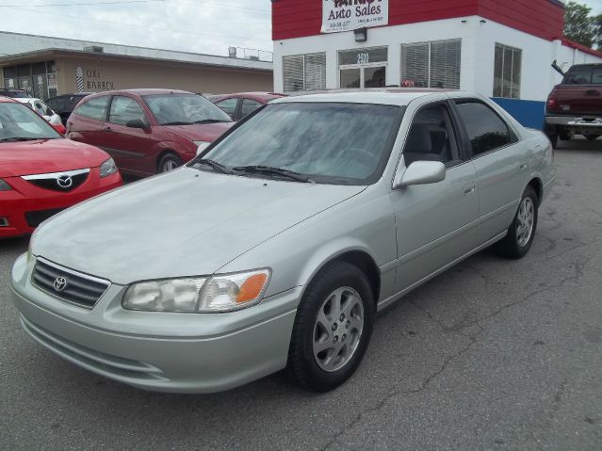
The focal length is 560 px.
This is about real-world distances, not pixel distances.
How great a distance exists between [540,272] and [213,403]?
10.5 ft

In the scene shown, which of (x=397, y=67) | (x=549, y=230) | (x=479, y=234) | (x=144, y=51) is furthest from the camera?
(x=144, y=51)

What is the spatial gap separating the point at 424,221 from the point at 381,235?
490 mm

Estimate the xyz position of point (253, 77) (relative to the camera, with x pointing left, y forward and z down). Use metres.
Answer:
(3.06, 36.50, -9.60)

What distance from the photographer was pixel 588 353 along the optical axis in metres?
3.37

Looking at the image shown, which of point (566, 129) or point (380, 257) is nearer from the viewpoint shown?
point (380, 257)

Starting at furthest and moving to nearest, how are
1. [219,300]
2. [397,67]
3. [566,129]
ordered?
[397,67], [566,129], [219,300]

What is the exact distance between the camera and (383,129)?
141 inches

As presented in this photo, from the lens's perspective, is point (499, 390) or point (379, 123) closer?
point (499, 390)

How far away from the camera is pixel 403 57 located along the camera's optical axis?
16.2 m

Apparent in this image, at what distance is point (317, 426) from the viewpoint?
2689mm

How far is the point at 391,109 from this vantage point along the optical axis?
12.2ft

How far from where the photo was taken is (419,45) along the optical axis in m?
15.8

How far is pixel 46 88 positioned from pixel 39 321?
2943 centimetres

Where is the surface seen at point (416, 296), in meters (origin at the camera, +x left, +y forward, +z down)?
(-0.90, 4.35, 0.55)

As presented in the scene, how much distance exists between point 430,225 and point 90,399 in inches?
88.0

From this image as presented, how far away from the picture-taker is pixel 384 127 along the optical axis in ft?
11.8

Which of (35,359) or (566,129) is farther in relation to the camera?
(566,129)

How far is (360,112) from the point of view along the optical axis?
12.4ft

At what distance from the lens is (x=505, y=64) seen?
16.4 m

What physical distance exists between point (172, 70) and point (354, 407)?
30784mm

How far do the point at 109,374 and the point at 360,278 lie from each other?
1.35 meters

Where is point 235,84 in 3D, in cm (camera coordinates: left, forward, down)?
(407, 3525, -886)
